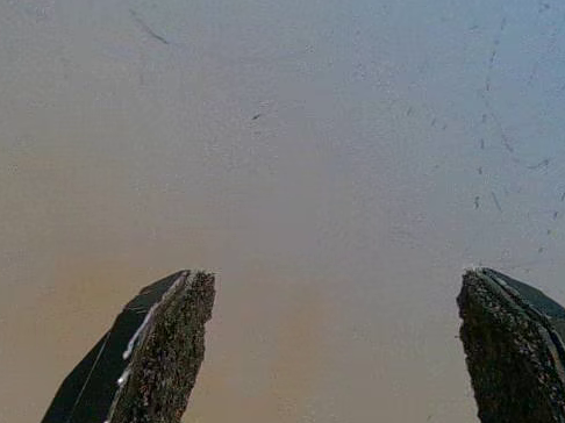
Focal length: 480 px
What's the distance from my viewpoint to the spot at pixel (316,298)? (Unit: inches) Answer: Somewhere near 9.9in.
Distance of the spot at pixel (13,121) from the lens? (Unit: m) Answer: I'd say 0.208m.
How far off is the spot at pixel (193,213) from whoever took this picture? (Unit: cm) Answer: I'd estimate 22.8cm.
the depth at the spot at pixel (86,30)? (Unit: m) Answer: I'd say 0.186m.
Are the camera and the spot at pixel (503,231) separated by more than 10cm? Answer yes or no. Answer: yes
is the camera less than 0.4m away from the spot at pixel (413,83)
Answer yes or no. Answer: yes
